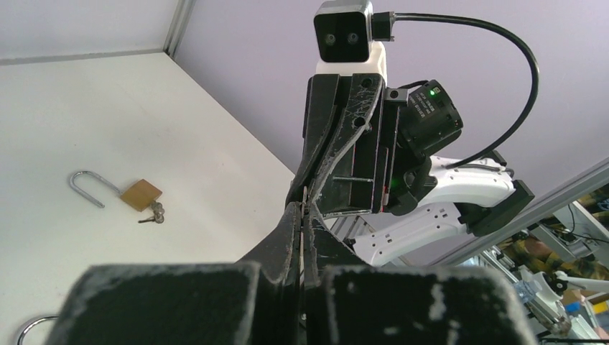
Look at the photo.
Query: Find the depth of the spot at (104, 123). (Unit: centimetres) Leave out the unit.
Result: 63.3
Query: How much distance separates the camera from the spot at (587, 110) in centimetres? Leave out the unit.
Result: 61.7
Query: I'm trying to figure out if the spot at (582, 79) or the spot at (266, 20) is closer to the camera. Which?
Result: spot at (582, 79)
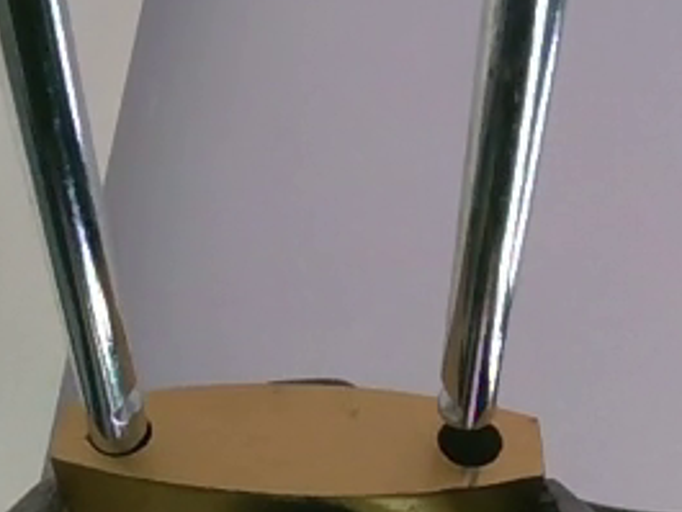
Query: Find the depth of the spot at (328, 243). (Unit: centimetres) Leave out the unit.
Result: 77.7
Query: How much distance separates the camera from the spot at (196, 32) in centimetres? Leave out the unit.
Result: 80.6
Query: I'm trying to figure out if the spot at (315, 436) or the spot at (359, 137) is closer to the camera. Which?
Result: spot at (315, 436)
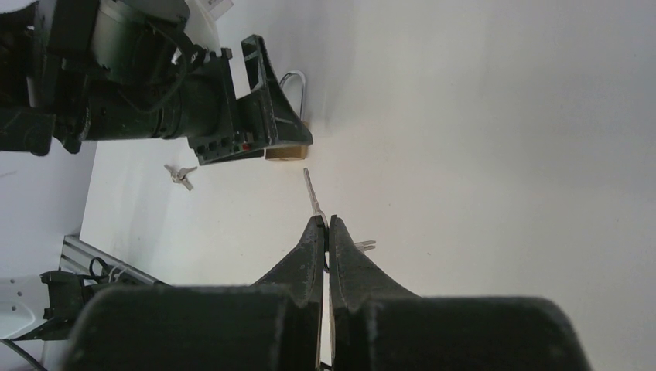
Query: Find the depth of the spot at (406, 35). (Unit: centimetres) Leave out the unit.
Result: 34.5
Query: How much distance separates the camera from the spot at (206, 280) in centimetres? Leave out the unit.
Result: 47.0
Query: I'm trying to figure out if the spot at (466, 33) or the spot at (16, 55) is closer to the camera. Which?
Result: spot at (16, 55)
